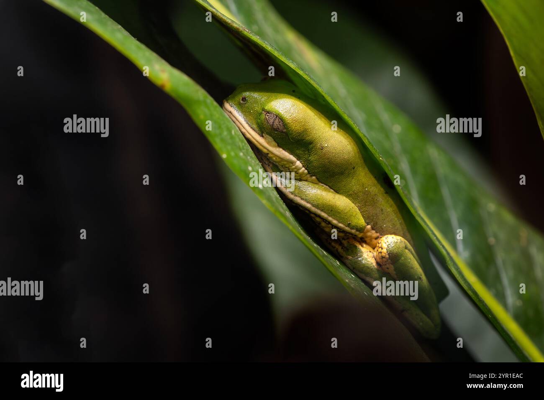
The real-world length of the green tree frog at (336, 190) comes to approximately 5.8 cm.
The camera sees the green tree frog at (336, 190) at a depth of 11.3 cm.
